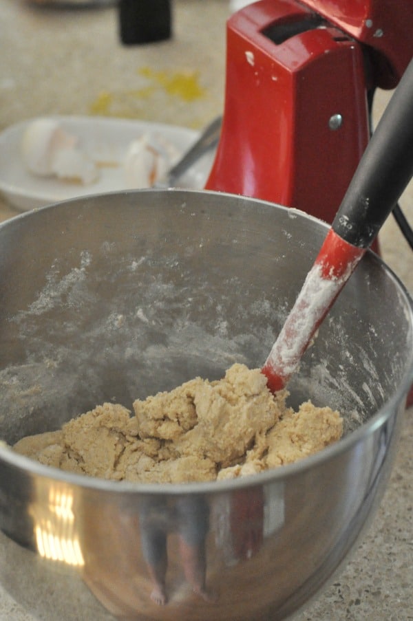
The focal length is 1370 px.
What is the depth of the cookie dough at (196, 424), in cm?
80.3
